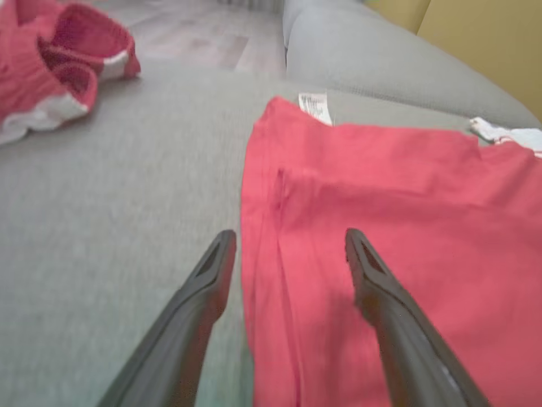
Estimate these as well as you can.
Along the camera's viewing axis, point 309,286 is 11.9 cm out.
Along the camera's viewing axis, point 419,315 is 6.7 cm out.
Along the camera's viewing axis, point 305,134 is 19.3 cm out.
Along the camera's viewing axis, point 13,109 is 16.1 cm out.
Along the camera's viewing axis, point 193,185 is 16.2 cm out.
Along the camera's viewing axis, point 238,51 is 174.0 cm out.
